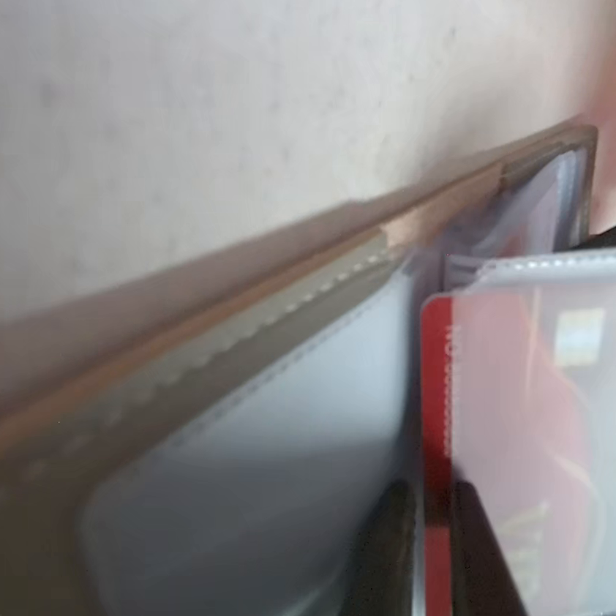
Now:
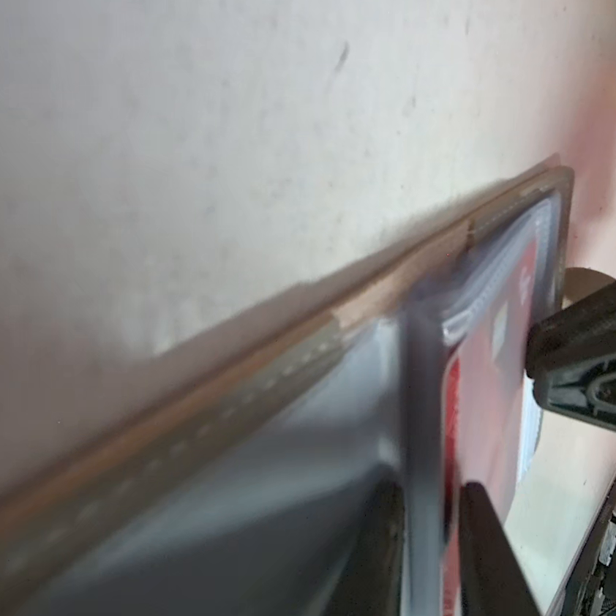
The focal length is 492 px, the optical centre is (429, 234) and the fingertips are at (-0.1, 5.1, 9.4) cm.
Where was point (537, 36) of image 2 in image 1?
out of view
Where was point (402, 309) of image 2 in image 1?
[440, 240]
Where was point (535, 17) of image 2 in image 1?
out of view
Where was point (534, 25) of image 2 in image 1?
out of view
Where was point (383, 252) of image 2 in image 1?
[424, 183]
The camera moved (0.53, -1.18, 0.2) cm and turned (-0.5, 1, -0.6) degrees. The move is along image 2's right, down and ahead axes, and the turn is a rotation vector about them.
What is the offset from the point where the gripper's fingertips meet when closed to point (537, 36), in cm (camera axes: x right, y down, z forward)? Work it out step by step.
In image 1: out of view, so can't triangulate
Depth by eye ≈ 11.3 cm
Right of the camera ≈ 2.5 cm
Down from the camera ≈ -4.3 cm
From the fingertips = (right, down, depth) - fingertips = (2.5, -4.3, 11.3) - (-0.1, 5.1, 9.4) = (2.6, -9.4, 1.9) cm
Is that point where the fingertips would close? no
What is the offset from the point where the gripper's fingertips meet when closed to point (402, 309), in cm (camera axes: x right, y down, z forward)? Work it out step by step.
In image 1: (440, 240)
Lens distortion: small
With the camera's turn undone = (440, 240) rotated by (0.5, -1, 0.6) degrees = (431, 236)
Parallax in y = 236 - 309 = -73 px
Pixels from centre = 236 - 234 = 2 px
Depth = (focal length * move down - pixels from centre * move ahead) / parallax = (492 * (-1.18) - 2 * 0.2) / (-73) = (-580.56 - 0.4) / (-73) = -580.96 / (-73) = 8.0 cm
Right of the camera = (x - centre x) * depth / focal length = (402 - 429) * 8.0 / 492 = -0.4 cm
Down from the camera = (y - centre y) * depth / focal length = (309 - 234) * 8.0 / 492 = 1.2 cm
From the fingertips = (right, down, depth) - fingertips = (-0.4, 1.2, 8.0) - (-0.1, 5.1, 9.4) = (-0.3, -3.9, -1.4) cm
Is that point where the fingertips would close? no
